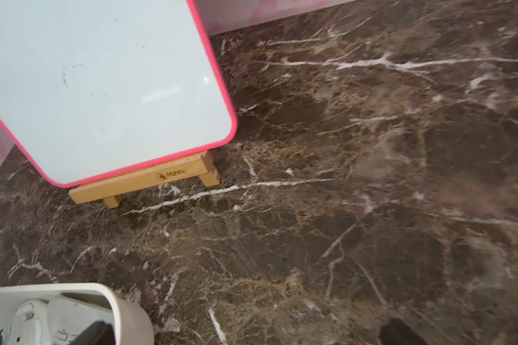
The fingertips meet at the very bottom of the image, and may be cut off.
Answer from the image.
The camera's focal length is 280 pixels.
Query: lateral offset of the wooden stand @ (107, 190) from the end effector's fingertips. Measure in centimeters.
Result: 16.7 cm left.
Query: Tell me the along-axis distance from the gripper's tips to the wooden stand. Measure in centimeters.
Result: 23.1 cm.
